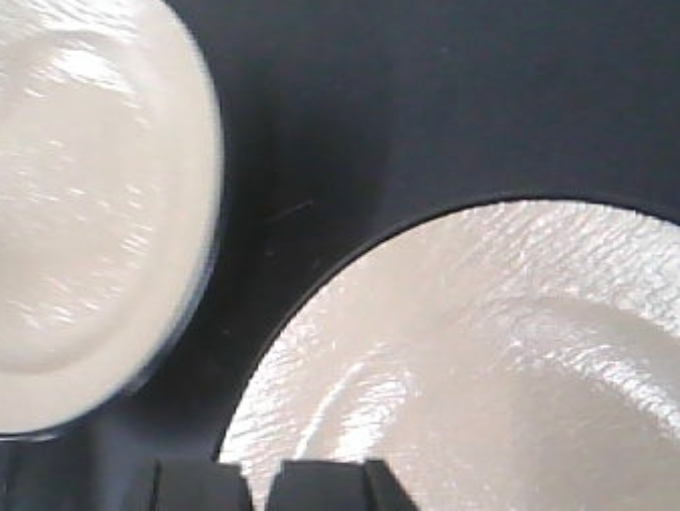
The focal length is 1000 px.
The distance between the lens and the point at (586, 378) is 0.290 m.
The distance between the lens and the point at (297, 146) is 0.440 m.
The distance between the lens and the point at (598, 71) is 0.363 m.
